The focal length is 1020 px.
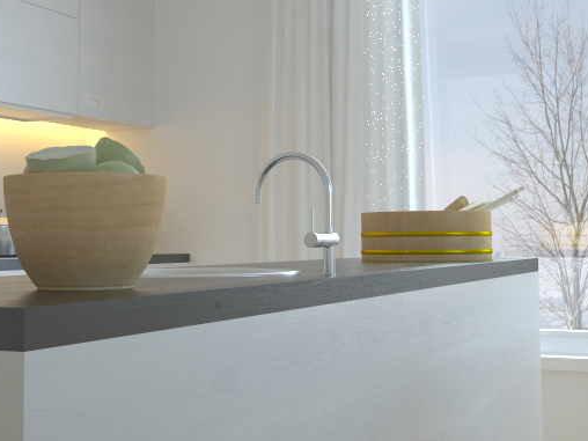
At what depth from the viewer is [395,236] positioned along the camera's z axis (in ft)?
9.37

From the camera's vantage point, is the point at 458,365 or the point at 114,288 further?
the point at 458,365

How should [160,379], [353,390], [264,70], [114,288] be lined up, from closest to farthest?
[160,379]
[114,288]
[353,390]
[264,70]

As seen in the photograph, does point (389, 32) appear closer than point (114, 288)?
No

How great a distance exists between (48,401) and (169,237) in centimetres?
389

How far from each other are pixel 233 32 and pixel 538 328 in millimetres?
2248

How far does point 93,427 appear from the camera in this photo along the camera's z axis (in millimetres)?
1027

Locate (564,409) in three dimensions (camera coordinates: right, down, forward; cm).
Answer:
(106, 74, 410)

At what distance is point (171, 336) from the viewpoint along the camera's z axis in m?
1.17

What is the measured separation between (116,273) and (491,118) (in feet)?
10.8

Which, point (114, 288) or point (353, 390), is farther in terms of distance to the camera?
point (353, 390)

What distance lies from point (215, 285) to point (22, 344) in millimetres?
466

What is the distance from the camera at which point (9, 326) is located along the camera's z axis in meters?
0.94

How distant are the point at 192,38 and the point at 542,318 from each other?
80.0 inches

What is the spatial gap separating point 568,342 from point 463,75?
118 cm

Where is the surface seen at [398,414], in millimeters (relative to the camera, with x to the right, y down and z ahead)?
(190, 353, 1895)

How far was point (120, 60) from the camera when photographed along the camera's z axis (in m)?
4.64

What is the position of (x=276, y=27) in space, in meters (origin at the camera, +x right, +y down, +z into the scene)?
(-0.08, -0.87, 4.57)

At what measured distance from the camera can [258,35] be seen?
15.3ft

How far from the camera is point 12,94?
12.9 feet

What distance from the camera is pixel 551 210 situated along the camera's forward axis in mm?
4211

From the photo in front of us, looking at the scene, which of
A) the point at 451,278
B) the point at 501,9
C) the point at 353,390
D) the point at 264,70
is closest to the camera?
the point at 353,390

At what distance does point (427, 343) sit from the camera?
2069 mm
